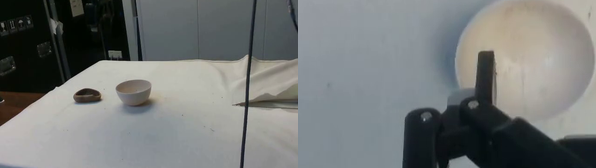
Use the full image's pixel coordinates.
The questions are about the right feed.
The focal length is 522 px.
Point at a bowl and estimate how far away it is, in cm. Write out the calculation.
Location: (529, 55)
Edge pixels: (468, 22), (585, 88)
Span in the image = sqrt((585 - 468)^2 + (88 - 22)^2) = 134 px
Physical span: about 11.7 cm
Distance from the camera = focal length * physical span / span in the image = 522 * 11.7 / 134 = 45.6 cm
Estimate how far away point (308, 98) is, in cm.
51.3
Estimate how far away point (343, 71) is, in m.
0.497
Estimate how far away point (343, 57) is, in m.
0.489
